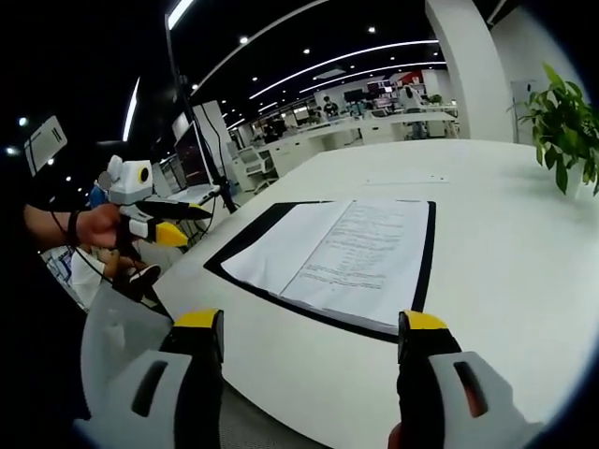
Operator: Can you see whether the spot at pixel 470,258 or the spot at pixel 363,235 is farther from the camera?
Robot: the spot at pixel 363,235
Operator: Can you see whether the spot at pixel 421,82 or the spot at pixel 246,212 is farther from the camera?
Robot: the spot at pixel 421,82
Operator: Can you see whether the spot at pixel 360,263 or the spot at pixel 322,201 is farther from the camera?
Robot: the spot at pixel 322,201
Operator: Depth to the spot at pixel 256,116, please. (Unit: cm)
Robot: roughly 515.1 centimeters
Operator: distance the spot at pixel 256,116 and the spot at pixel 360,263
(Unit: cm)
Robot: roughly 615.7 centimeters
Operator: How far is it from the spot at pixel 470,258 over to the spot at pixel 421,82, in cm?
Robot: roughly 763.0 centimeters
